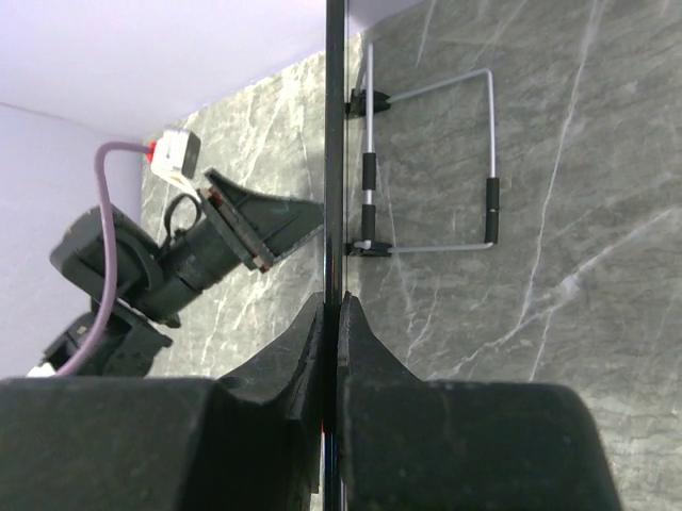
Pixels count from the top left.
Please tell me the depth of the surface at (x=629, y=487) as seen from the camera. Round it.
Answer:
Depth: 28 cm.
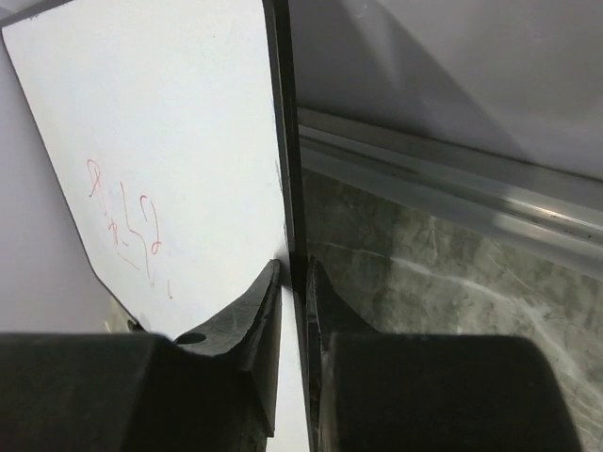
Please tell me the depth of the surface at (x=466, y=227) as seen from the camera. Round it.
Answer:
Depth: 24 cm.
